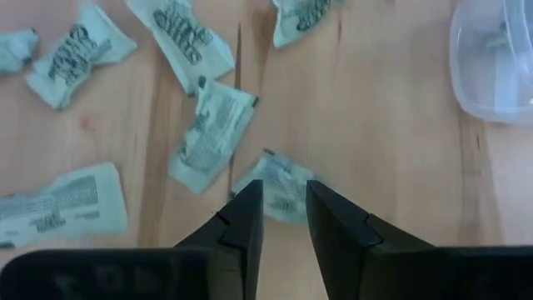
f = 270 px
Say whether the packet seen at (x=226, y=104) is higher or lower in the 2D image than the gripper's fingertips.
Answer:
higher
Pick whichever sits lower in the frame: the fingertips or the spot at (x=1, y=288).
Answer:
the spot at (x=1, y=288)
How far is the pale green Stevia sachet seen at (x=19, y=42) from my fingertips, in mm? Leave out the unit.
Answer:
156
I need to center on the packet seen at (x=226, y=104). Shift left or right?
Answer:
left
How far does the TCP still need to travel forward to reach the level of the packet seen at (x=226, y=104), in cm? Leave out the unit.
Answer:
4.1
